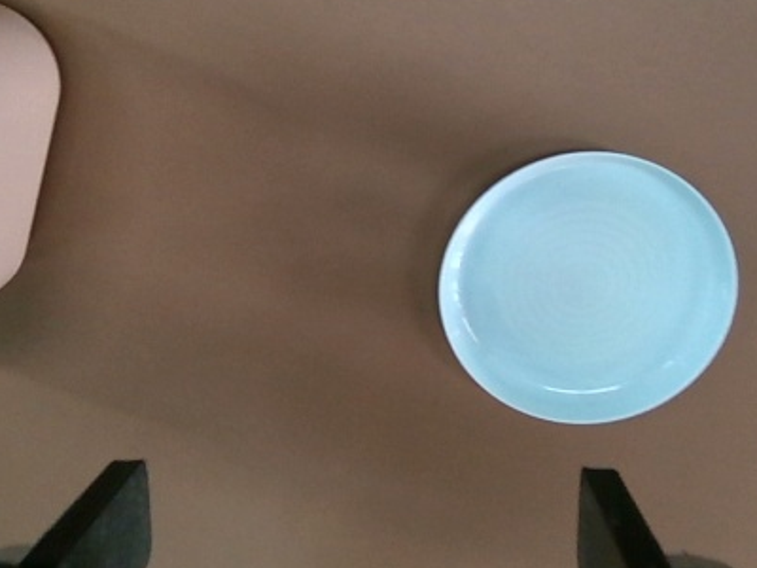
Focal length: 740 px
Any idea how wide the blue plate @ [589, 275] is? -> Just about 18.7 cm.
